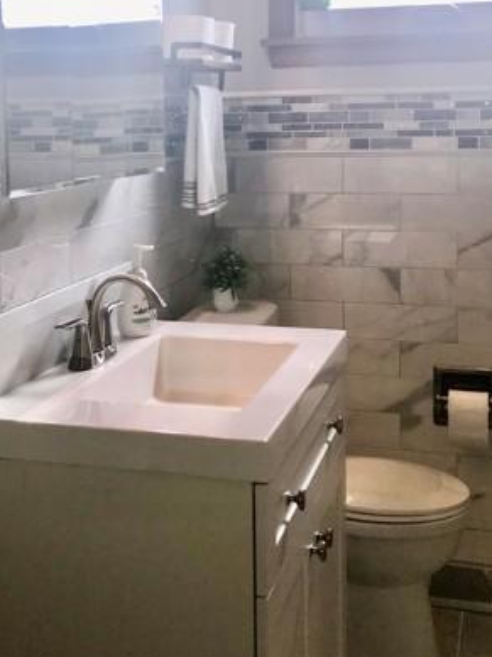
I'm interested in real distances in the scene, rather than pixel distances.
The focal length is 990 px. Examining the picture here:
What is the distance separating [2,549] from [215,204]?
4.38 feet

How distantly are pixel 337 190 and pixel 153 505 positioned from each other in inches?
65.3

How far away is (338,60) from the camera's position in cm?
298

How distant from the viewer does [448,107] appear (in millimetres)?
2906

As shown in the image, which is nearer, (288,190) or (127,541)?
(127,541)

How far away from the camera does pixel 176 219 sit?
2777 millimetres

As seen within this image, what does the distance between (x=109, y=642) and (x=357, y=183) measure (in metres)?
1.75

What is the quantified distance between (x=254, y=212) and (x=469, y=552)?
120 cm

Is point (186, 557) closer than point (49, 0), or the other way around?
point (186, 557)

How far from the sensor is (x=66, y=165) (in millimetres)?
1969

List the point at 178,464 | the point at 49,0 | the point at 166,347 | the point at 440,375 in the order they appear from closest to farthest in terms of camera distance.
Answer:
the point at 178,464 < the point at 49,0 < the point at 166,347 < the point at 440,375

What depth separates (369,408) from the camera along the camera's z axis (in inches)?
122

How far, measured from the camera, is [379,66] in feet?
9.73

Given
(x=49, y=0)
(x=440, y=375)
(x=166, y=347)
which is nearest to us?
(x=49, y=0)

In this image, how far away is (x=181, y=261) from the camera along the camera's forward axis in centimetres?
284

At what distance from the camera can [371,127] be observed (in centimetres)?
297

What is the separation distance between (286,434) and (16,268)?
581 millimetres

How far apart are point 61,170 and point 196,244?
3.45ft

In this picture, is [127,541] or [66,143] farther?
[66,143]

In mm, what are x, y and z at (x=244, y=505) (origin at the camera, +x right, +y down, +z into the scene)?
(-5, 266, 1550)

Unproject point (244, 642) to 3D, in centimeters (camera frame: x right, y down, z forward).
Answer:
(-1, 48, 159)

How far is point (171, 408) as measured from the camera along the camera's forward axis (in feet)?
5.48

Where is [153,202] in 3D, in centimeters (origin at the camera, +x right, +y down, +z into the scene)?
(-24, -33, 257)
